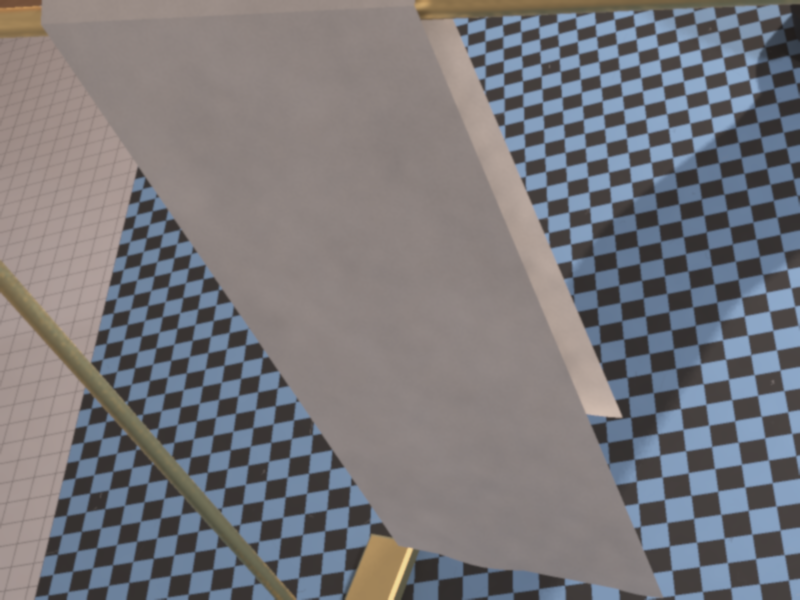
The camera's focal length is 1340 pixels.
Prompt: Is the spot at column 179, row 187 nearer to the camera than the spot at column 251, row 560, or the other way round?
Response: the spot at column 179, row 187

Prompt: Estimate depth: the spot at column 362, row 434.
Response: 47.9cm

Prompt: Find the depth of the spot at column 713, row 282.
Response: 83.0cm

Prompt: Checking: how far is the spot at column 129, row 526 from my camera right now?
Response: 87.3cm

